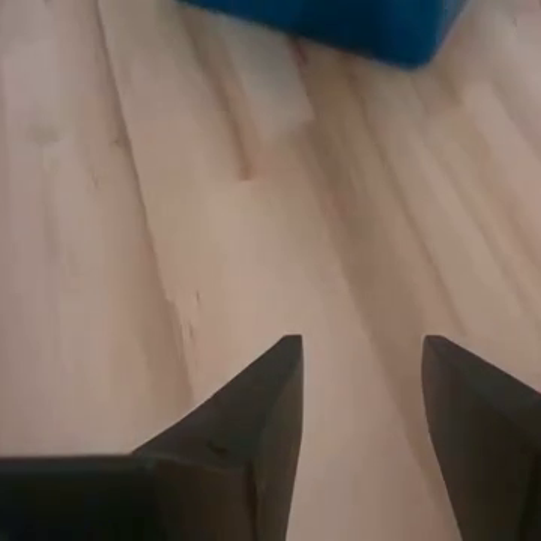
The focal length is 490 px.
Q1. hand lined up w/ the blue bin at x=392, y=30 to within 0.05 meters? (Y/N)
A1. N

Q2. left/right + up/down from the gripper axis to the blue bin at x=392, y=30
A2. The gripper should go 35 millimeters to the right and 92 millimeters up.

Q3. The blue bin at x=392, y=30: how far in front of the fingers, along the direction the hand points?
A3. The blue bin at x=392, y=30: 252 millimeters.

